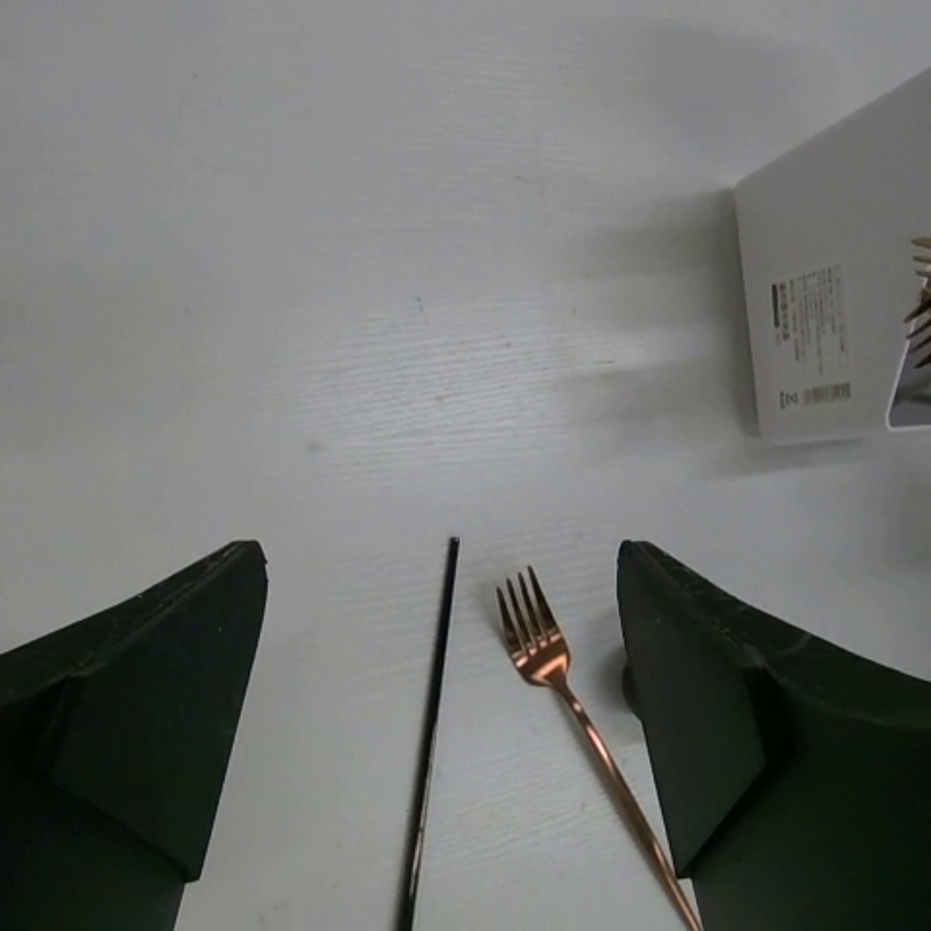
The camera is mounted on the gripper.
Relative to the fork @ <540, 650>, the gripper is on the left.
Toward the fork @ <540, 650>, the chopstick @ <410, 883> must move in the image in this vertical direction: up.
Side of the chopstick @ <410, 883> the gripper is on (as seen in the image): right
